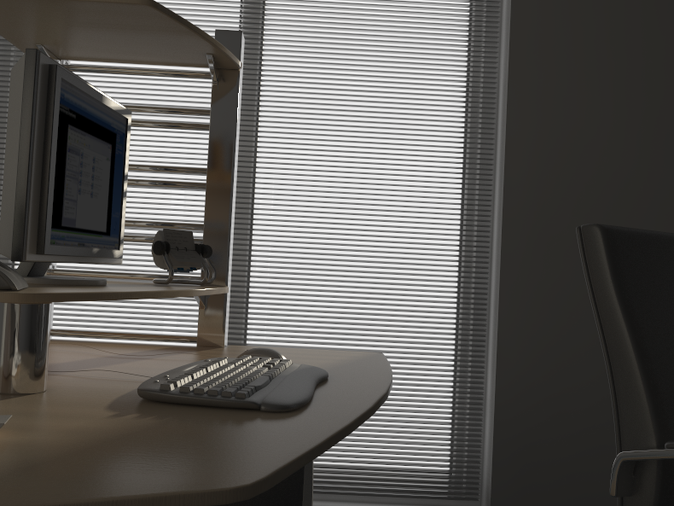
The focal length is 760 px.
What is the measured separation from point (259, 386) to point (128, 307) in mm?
1768

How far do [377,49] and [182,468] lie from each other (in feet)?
8.21

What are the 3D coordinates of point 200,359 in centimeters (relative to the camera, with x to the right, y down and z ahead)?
(-31, 24, 169)

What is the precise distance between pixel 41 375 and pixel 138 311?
1.84 m

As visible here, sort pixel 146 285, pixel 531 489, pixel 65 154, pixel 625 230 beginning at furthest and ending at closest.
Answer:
pixel 531 489
pixel 146 285
pixel 65 154
pixel 625 230

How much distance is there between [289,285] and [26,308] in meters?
1.88

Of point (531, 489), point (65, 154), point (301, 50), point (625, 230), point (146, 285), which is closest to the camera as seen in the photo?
point (625, 230)

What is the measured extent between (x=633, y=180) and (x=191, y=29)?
6.26 ft

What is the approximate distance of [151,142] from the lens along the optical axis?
3003mm

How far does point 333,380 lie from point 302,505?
16.4 inches

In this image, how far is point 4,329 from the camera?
1154 millimetres

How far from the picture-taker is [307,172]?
3.02m

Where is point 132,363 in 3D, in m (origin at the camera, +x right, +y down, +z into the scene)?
(-0.42, 0.23, 1.57)

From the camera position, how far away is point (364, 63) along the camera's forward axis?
3040 mm

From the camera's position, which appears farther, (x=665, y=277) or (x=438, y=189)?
(x=438, y=189)

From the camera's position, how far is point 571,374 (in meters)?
2.86

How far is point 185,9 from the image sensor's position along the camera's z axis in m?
2.91

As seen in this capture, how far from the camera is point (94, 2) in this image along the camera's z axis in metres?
1.50

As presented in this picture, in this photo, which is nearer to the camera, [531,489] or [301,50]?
[531,489]

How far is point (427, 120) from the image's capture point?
116 inches

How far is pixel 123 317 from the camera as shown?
9.39 feet

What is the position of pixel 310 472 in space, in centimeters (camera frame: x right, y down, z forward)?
(-6, 50, 174)
